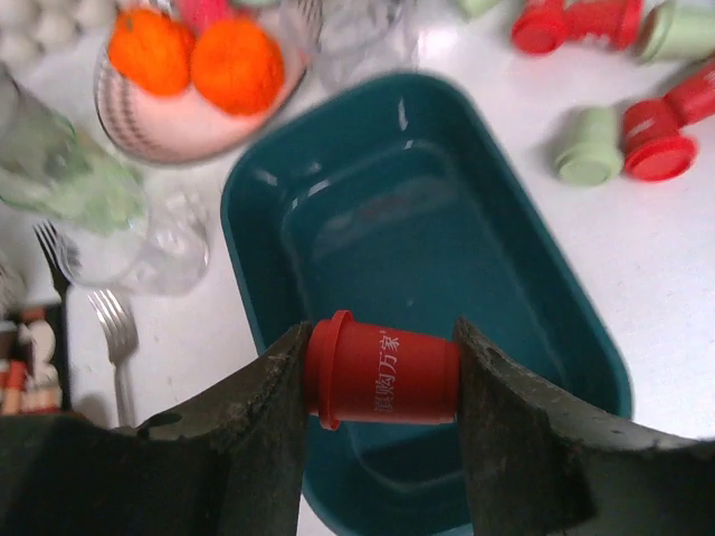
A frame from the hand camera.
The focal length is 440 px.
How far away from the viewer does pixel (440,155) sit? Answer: ~30.4 cm
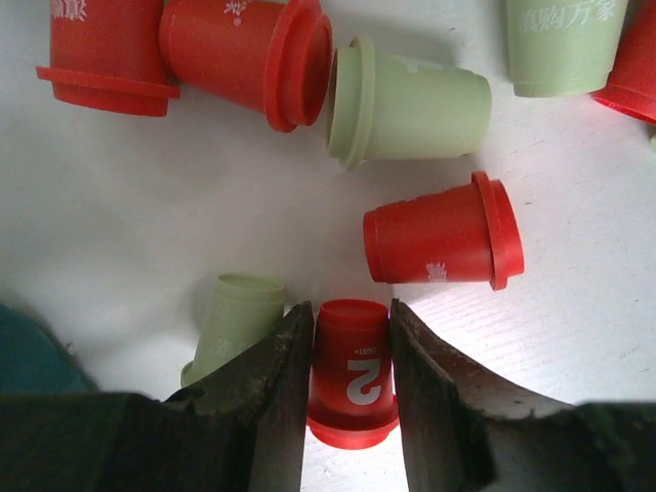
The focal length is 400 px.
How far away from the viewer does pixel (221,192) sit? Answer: ~13.9 cm
